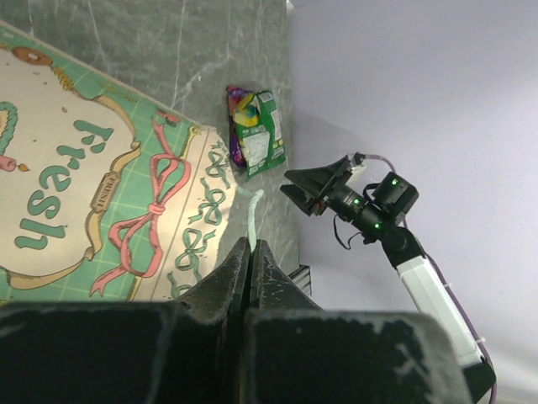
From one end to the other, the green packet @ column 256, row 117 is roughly sixteen centimetres.
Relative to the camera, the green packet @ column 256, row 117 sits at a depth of sixty-four centimetres.
